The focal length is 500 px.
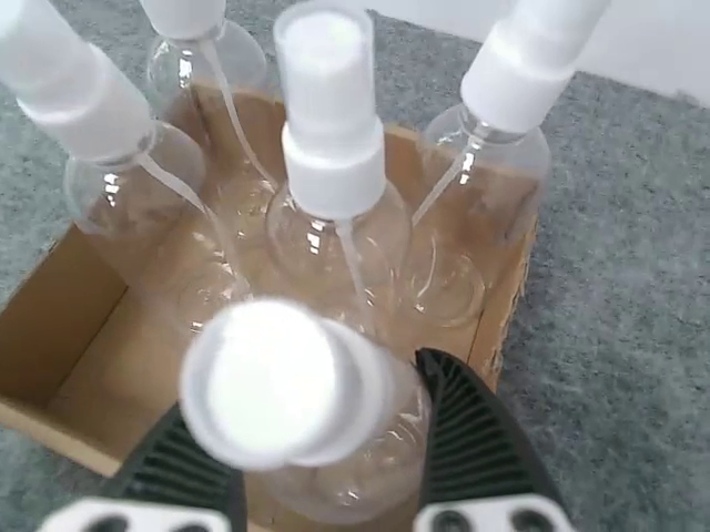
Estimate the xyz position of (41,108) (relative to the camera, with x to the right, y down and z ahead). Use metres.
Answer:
(-0.072, -0.035, 0.111)

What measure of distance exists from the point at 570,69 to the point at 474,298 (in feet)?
0.395

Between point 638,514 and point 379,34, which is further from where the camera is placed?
point 379,34

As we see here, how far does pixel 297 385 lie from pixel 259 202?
0.653 ft

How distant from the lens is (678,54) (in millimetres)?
284

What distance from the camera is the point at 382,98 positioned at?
0.300 m

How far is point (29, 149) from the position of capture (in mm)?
273

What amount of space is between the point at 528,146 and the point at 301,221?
0.069 m

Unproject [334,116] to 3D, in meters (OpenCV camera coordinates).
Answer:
(-0.006, -0.031, 0.102)

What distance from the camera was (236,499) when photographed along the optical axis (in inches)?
3.35

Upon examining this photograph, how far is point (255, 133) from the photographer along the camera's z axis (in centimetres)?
22.1

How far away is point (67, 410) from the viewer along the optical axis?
0.199 m

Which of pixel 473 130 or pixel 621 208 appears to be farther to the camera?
pixel 621 208

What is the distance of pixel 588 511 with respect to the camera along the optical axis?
185 mm

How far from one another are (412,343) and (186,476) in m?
0.141

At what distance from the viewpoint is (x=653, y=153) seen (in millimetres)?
280

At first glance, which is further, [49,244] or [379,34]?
[379,34]

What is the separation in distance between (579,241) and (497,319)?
0.095 m

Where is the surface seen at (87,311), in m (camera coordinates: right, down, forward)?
(-0.114, 0.018, 0.206)

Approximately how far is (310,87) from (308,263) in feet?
0.171

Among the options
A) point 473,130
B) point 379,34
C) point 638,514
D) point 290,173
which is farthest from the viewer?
point 379,34

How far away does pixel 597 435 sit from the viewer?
0.655 ft

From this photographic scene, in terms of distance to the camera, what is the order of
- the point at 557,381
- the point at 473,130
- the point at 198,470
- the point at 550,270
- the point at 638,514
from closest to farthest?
the point at 198,470 → the point at 473,130 → the point at 638,514 → the point at 557,381 → the point at 550,270
